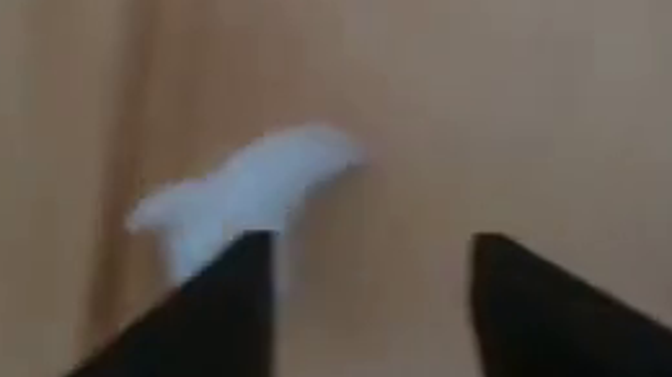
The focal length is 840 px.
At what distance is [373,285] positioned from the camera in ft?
0.435

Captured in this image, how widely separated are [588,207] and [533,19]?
0.105 ft

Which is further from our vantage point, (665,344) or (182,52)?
(182,52)

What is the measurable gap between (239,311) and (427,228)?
0.056 meters

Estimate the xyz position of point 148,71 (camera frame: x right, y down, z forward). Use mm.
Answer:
(-28, -17, 122)

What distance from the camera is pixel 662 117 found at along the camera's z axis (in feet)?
0.454

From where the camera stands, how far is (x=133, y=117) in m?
0.122

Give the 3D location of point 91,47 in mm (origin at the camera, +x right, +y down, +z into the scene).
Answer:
(-36, -21, 120)

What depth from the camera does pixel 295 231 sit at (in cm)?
12.9

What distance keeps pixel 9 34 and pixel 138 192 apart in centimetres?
2.9

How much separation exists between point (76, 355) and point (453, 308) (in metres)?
0.059

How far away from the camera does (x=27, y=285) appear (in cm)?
12.3

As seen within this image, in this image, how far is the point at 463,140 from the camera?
133 millimetres

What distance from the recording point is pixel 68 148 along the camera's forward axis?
12.1 centimetres

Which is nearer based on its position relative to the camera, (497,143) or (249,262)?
(249,262)

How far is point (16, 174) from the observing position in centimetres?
12.1

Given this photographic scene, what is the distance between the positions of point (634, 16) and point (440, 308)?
0.057 meters

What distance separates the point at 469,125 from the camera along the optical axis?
0.132 m

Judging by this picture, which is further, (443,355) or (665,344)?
(443,355)

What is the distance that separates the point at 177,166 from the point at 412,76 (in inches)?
1.52

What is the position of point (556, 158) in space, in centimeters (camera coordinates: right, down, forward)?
(3.5, -0.5, 13.6)
